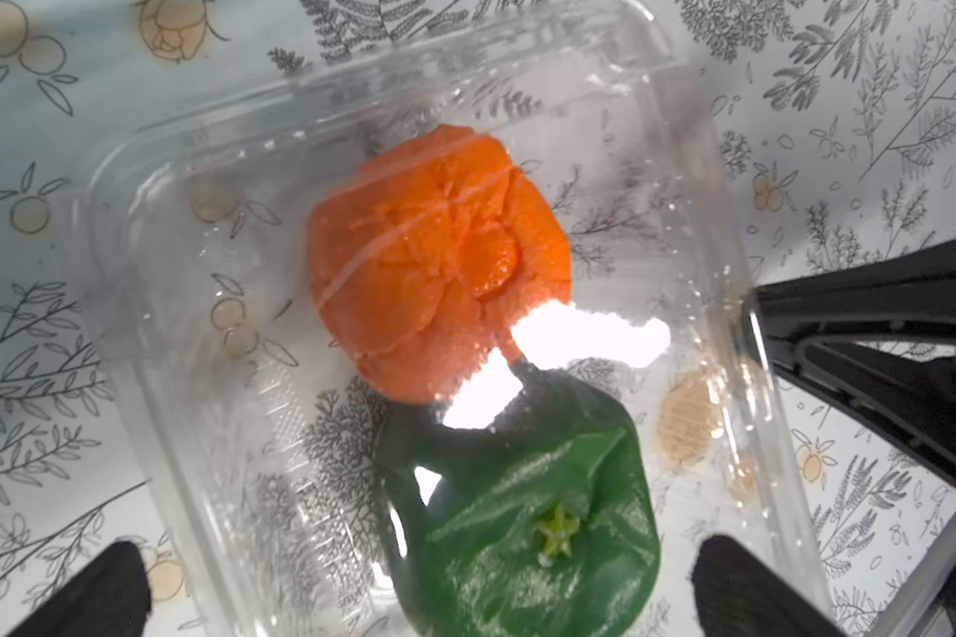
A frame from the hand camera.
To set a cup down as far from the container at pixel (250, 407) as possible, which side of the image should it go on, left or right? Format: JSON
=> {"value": "right"}
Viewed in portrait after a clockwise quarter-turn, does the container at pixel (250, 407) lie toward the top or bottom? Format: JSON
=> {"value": "top"}
